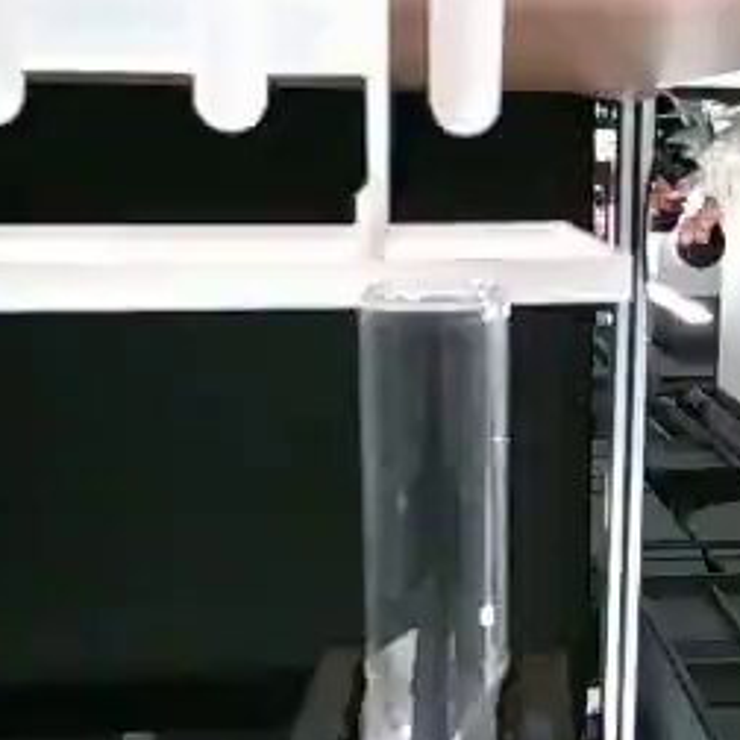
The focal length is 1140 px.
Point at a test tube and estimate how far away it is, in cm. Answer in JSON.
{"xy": [433, 347], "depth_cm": 13.5}
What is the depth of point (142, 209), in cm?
133.7
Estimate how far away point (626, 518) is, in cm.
142.0
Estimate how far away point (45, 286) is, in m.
0.147
